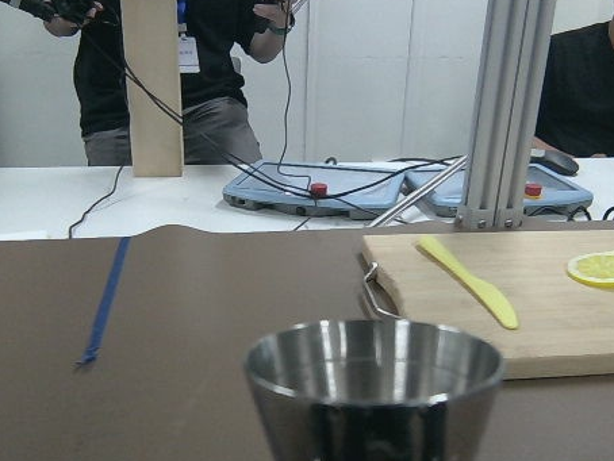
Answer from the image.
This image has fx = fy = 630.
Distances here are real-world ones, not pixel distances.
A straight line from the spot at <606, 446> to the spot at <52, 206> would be 0.95 meters long.
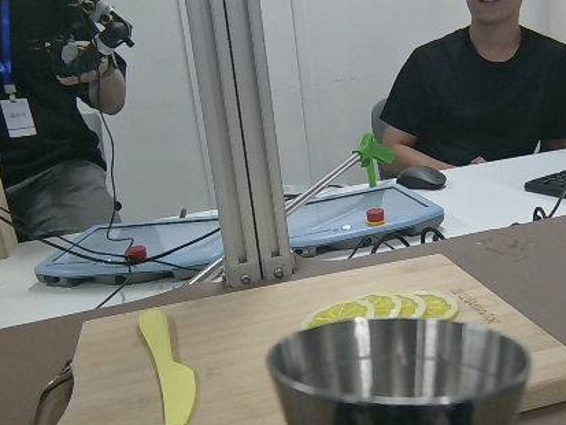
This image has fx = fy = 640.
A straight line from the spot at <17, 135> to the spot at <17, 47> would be 0.20 meters long.
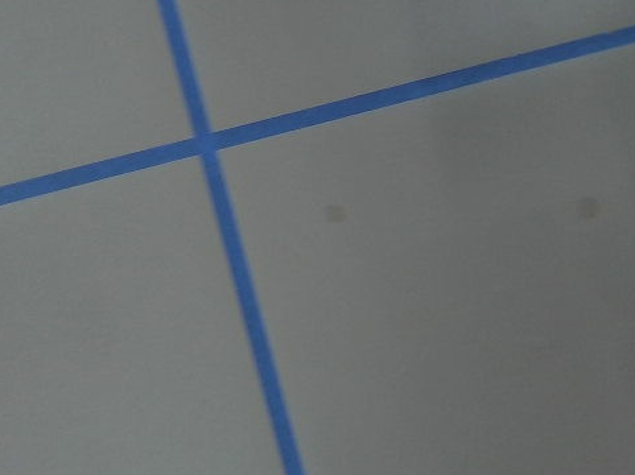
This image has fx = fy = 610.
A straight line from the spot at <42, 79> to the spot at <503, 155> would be 0.26 meters long.
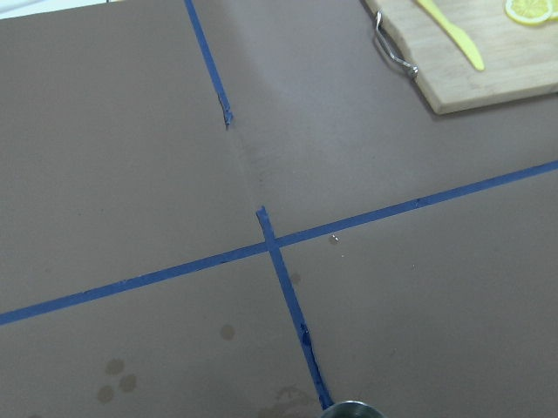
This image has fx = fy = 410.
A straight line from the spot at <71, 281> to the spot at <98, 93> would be 0.25 meters long.
